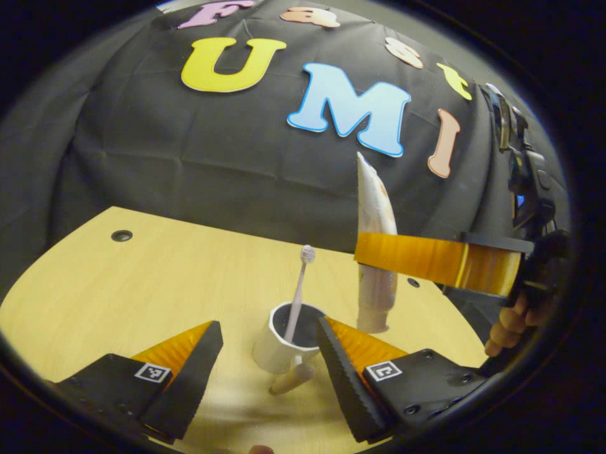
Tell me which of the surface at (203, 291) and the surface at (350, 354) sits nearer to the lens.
the surface at (350, 354)

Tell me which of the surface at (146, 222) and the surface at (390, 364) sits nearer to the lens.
the surface at (390, 364)

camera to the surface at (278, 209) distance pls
~57.4 cm

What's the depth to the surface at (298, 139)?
~50.4 cm

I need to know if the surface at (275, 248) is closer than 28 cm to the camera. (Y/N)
N

